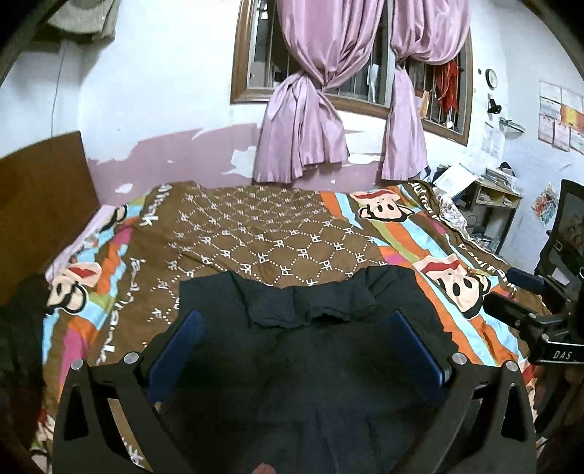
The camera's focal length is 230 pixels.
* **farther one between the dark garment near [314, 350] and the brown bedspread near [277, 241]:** the brown bedspread
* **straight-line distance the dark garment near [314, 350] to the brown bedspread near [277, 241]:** 14.8in
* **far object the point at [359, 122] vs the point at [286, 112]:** the point at [359, 122]
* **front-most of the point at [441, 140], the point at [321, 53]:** the point at [321, 53]
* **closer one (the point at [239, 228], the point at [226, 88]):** the point at [239, 228]
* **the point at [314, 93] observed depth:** 36.5in
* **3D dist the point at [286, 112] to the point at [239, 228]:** 25.3in
